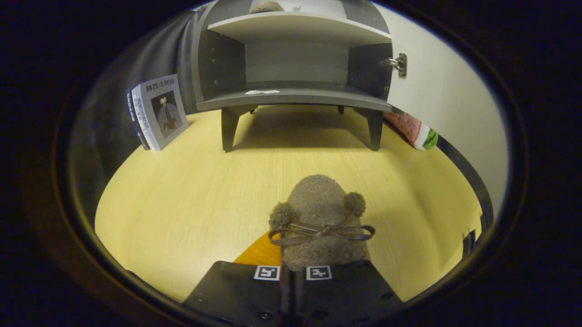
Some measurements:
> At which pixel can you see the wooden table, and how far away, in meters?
182,200, 0.19 m
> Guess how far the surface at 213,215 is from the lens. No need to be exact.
about 0.18 m
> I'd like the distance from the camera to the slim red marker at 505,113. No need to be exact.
not in the image
